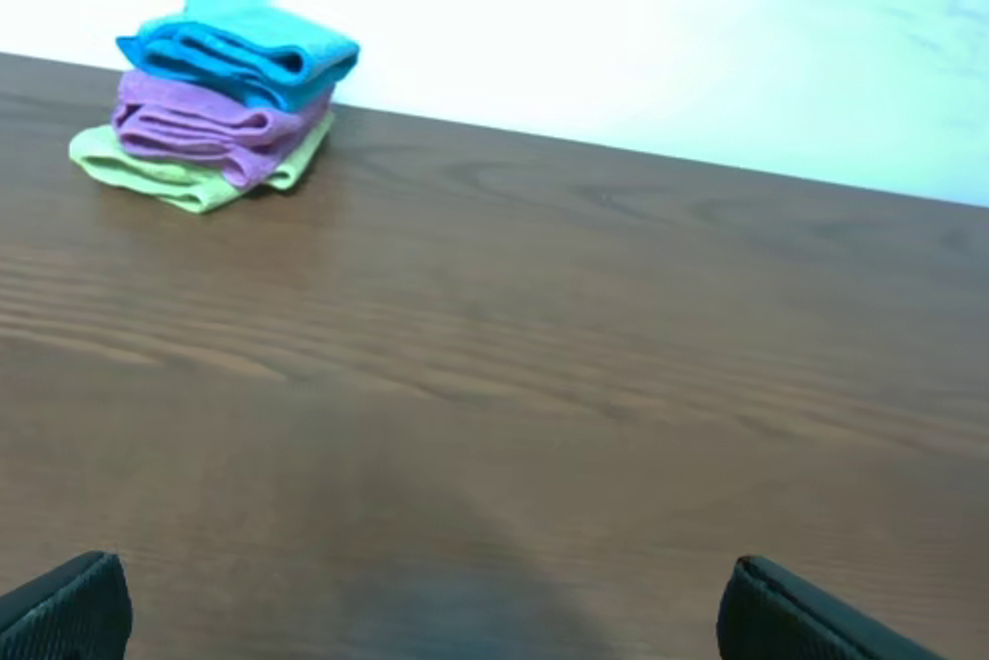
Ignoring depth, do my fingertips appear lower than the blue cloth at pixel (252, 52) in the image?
Yes.
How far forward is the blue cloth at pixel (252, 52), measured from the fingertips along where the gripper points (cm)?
Around 36.7 cm forward.
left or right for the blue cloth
Looks like left.
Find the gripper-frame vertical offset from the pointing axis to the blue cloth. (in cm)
Offset is 6.7 cm up.
